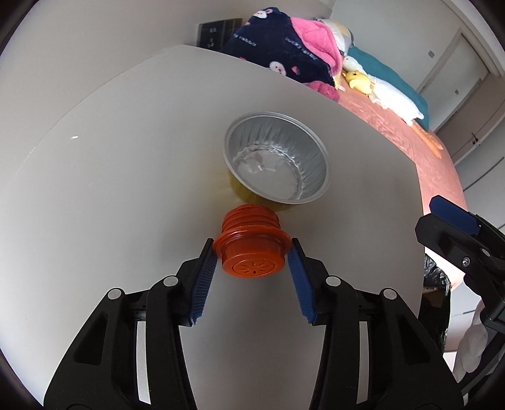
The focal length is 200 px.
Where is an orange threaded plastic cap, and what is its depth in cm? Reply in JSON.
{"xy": [251, 245], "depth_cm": 9.6}
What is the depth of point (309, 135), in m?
0.150
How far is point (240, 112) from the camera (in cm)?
19.5
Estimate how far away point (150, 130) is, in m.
0.158
